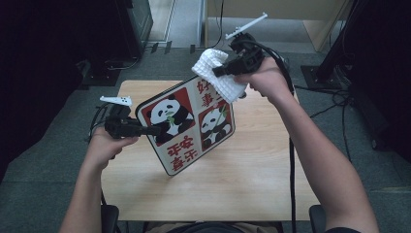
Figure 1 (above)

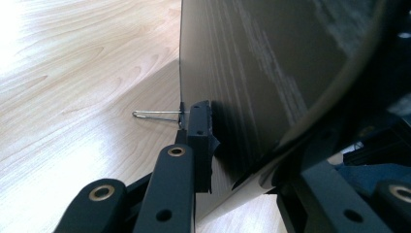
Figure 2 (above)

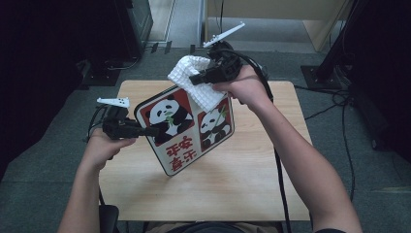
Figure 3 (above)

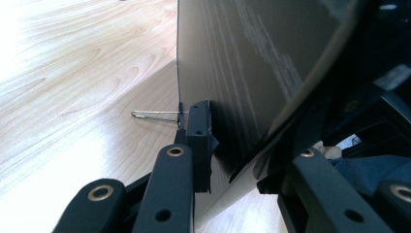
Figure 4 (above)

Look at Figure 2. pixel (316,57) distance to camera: 3.8 centimetres
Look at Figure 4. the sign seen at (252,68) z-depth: 6.2 centimetres
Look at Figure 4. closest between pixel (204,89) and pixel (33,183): pixel (204,89)
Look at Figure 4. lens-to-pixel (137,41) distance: 39.2 centimetres
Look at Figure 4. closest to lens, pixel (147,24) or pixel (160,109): pixel (160,109)
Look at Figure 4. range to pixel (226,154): 8.5 centimetres
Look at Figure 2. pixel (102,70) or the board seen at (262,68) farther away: pixel (102,70)
